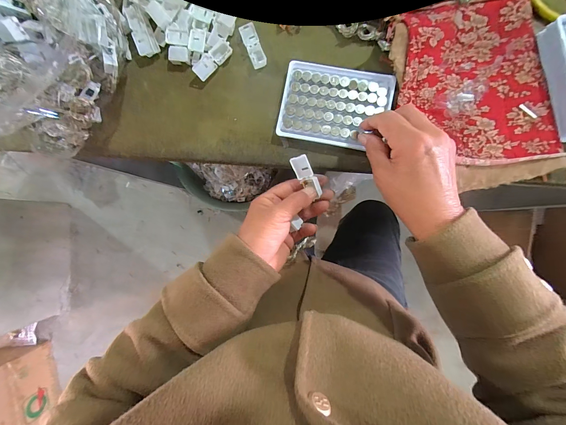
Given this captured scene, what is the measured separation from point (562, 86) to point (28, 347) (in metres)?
1.610

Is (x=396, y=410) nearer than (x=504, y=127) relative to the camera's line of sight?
Yes

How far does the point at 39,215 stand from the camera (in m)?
0.928

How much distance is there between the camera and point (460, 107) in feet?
0.978

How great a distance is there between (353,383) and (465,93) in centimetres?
32.7

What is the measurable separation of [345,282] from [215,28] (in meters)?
0.368

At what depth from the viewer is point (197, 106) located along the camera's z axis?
332 millimetres

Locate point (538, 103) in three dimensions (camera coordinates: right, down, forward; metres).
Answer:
(0.286, -0.122, 0.288)

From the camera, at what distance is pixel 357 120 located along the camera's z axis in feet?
0.994

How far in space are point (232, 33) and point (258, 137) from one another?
136mm

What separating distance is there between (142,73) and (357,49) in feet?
0.909

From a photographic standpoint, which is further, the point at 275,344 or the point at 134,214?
the point at 134,214

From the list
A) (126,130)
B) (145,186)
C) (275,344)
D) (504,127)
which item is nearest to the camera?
(275,344)

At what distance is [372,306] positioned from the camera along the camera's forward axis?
1.085ft

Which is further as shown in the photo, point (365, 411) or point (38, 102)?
point (38, 102)

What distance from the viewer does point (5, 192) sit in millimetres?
1046

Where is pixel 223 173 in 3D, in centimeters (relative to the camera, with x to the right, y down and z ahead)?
(-18.3, -12.0, 78.6)

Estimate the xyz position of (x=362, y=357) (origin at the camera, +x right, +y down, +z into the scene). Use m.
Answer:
(0.060, 0.110, 0.196)

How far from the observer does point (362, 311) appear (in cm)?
32.0

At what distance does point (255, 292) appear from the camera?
0.265 m

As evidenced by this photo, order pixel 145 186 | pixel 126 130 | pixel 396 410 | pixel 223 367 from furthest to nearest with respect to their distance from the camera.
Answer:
pixel 145 186 → pixel 126 130 → pixel 223 367 → pixel 396 410

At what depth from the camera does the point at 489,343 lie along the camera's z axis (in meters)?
0.223

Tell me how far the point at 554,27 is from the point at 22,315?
142.9 cm
